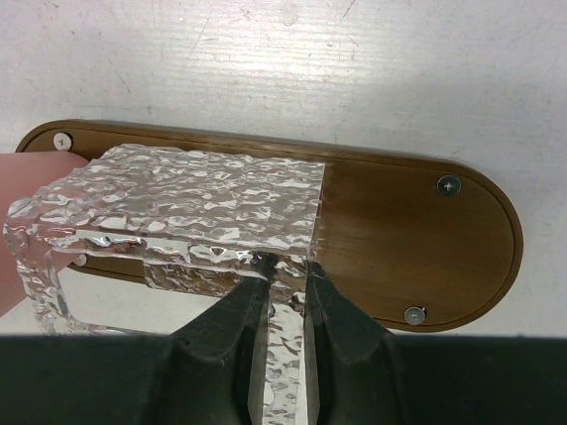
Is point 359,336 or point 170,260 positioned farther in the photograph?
point 170,260

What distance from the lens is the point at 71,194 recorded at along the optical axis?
14.1cm

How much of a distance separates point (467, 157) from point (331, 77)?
0.09 m

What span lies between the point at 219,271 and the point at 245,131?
126mm

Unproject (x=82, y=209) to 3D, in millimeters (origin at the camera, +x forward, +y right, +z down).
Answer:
(132, -68, -1)

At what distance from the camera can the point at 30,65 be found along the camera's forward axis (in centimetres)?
25.6

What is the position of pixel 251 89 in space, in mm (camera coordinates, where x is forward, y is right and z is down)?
(230, -19, -72)

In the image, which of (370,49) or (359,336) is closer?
(359,336)

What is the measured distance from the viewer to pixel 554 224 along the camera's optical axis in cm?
21.5

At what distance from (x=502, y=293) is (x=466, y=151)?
80mm

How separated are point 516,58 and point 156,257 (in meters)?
0.20

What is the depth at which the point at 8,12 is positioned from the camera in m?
0.25

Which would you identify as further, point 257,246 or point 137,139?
point 137,139

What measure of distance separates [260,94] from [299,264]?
0.14m

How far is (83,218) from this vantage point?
12.7 centimetres

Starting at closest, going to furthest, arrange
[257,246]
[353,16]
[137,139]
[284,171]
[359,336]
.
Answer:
[359,336] < [257,246] < [284,171] < [353,16] < [137,139]

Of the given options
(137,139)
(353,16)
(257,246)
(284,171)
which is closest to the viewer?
(257,246)

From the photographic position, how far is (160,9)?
0.23 metres

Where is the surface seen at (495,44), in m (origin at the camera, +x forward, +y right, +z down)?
(0.196, 0.108, -0.086)

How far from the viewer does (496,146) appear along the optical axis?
0.21 metres

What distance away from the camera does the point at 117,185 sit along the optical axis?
0.15 metres

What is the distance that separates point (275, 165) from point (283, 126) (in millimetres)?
52

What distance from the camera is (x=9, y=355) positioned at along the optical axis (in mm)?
32
